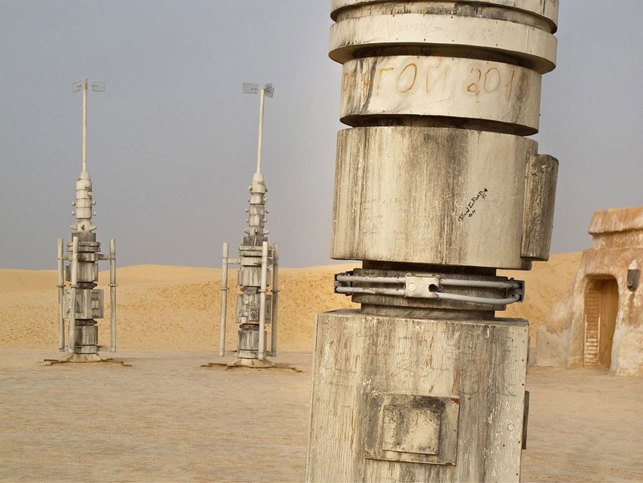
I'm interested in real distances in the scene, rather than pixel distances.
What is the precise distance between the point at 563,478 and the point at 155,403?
595 cm

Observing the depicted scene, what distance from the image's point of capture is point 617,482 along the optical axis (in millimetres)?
8594

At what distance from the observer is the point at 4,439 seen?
9.71 meters

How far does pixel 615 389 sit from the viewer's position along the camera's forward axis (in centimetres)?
1524

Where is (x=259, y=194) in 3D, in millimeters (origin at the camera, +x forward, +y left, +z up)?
(16531, 1103, 831)

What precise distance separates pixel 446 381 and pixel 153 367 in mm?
15119

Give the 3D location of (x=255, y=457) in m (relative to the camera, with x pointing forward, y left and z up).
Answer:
(9.06, 0.64, -2.10)

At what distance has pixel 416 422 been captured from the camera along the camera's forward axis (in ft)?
9.52

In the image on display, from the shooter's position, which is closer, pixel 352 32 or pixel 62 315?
pixel 352 32

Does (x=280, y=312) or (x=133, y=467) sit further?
(x=280, y=312)

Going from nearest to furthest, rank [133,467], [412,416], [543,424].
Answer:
[412,416] < [133,467] < [543,424]

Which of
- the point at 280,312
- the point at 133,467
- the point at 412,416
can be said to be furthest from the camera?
the point at 280,312

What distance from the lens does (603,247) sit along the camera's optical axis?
58.0 ft

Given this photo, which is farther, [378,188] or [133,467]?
[133,467]

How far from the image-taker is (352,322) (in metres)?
2.99

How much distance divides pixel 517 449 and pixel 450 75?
122cm

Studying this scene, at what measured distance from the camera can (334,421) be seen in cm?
302

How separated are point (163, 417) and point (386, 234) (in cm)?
886

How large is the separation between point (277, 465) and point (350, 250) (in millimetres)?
6008

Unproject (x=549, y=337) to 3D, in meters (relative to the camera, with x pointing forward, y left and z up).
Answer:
(18.11, -4.43, -1.86)

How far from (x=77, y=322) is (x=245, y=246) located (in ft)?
11.5

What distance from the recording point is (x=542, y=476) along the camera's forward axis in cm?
860

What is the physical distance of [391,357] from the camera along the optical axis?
2.95m
